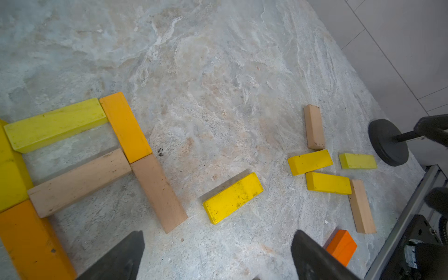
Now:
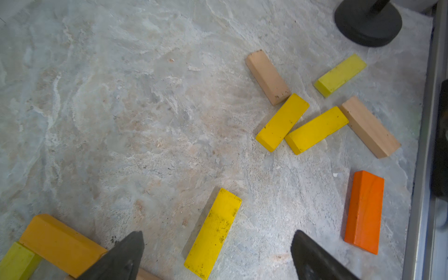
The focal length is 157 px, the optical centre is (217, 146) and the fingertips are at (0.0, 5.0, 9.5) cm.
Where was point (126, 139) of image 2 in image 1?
[203, 93]
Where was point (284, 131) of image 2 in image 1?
[309, 168]
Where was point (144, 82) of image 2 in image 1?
[233, 67]
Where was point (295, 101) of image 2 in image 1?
[325, 154]
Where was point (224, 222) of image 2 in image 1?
[245, 195]
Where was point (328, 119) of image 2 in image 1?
[340, 182]
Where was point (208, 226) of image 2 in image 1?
[234, 190]
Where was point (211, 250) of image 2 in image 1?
[228, 206]
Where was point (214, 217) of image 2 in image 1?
[240, 187]
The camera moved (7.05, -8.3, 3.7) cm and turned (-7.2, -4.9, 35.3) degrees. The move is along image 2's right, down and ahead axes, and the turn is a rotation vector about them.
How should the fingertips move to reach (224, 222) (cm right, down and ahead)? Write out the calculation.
In image 1: (245, 195)
Lens distortion: small
Corrected for the turn = (245, 195) rotated by (7.2, 4.9, -35.3) degrees = (275, 147)
Parallax in y = 147 - 222 = -75 px
Pixels from centre = 147 - 146 = 1 px
Depth = (focal length * move down - pixels from centre * move ahead) / parallax = (157 * (-8.3) - 1 * 3.7) / (-75) = (-1303.1 - 3.7) / (-75) = -1306.8 / (-75) = 17.4 cm
Right of the camera ~ 0.8 cm
Down from the camera ~ 7.9 cm
From the fingertips = (right, down, depth) - fingertips = (0.8, 7.9, 17.4) - (0.0, 5.0, 9.5) = (0.8, 2.9, 7.9) cm
Between the fingers? no
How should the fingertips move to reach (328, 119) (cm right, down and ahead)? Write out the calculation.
In image 1: (340, 182)
Lens distortion: small, but non-square pixels can throw off triangulation
Depth by eye ~ 22.7 cm
Right of the camera ~ 16.2 cm
Down from the camera ~ -3.7 cm
From the fingertips = (right, down, depth) - fingertips = (16.2, -3.7, 22.7) - (0.0, 5.0, 9.5) = (16.2, -8.7, 13.2) cm
Between the fingers? no
